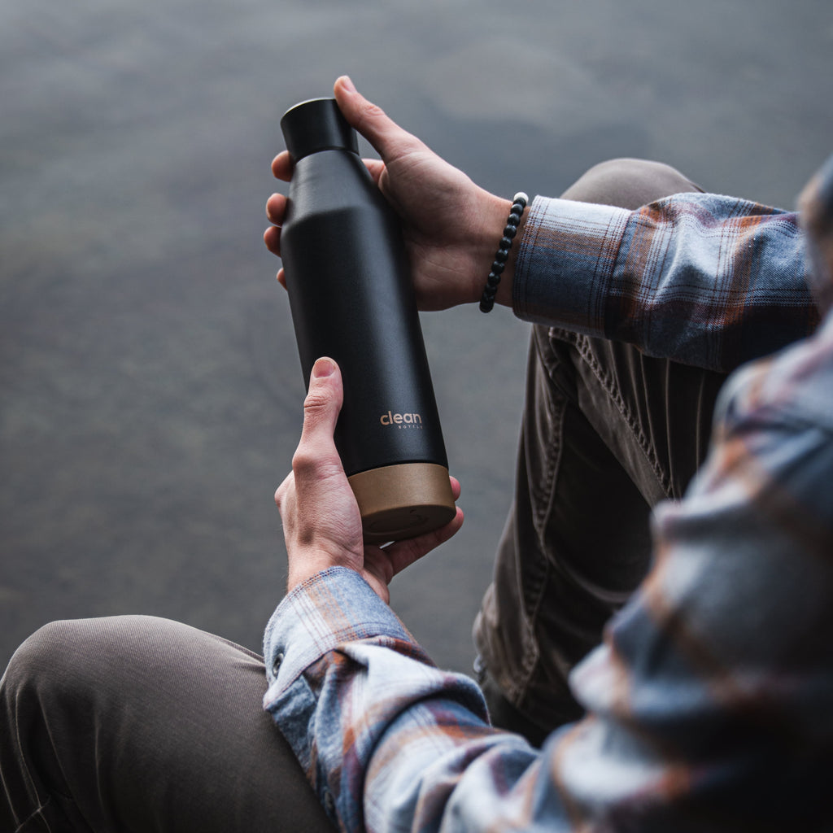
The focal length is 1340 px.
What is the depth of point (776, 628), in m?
0.445
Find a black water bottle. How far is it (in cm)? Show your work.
Position in the image: (360, 324)
Edge pixels: (307, 102), (414, 534)
Size in pixels = √((414 − 307)² + (534 − 102)²) = 445 px
True size ≈ 24.4 cm
Depth = focal length × true size ÷ size in pixels = 1340 × 24.4 ÷ 445 = 73.5 cm
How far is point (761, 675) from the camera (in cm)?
44.6
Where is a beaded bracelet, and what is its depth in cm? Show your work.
Position in the image: (503, 251)
Edge pixels: (483, 311), (522, 192)
Size in pixels = √((522 − 483)² + (311 − 192)²) = 125 px
True size ≈ 7.5 cm
Depth = focal length × true size ÷ size in pixels = 1340 × 7.5 ÷ 125 = 80.4 cm
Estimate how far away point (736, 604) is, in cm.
44.9
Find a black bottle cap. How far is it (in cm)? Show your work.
Position in the image: (316, 128)
Edge pixels: (281, 125), (355, 133)
Size in pixels = √((355 − 281)² + (133 − 125)²) = 74 px
True size ≈ 4.4 cm
Depth = focal length × true size ÷ size in pixels = 1340 × 4.4 ÷ 74 = 79.7 cm
